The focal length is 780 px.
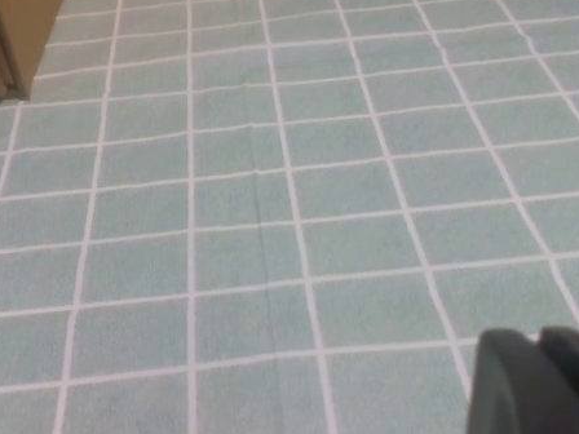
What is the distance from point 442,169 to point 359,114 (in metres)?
0.061

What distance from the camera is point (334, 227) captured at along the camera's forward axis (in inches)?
13.44

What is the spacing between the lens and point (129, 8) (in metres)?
0.525

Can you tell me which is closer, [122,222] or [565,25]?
[122,222]

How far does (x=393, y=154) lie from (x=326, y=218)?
0.057 meters

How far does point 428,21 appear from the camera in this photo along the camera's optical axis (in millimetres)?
482

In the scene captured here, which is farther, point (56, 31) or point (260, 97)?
point (56, 31)

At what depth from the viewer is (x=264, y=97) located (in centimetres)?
42.8

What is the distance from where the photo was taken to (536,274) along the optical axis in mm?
314

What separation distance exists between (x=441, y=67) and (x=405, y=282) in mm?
170

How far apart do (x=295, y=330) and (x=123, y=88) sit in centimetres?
21.3

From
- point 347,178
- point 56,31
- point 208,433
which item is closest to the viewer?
point 208,433

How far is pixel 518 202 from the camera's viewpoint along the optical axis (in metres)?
0.349

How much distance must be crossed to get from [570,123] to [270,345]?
0.198 meters

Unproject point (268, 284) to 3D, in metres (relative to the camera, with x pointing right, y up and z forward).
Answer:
(-0.009, -0.028, 0.316)

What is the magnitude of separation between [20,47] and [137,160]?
0.110m

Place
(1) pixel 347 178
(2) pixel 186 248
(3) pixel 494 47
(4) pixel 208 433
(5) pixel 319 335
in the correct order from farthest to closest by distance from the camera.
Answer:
(3) pixel 494 47 → (1) pixel 347 178 → (2) pixel 186 248 → (5) pixel 319 335 → (4) pixel 208 433

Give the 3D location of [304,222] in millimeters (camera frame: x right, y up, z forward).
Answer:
(7, -3, 345)

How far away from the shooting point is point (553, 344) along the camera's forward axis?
4.33 inches

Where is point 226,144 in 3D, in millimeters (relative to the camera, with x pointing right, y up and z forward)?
(-32, 37, 396)

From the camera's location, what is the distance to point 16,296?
1.043ft

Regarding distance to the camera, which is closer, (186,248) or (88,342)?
(88,342)

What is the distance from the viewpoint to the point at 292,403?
27.0cm
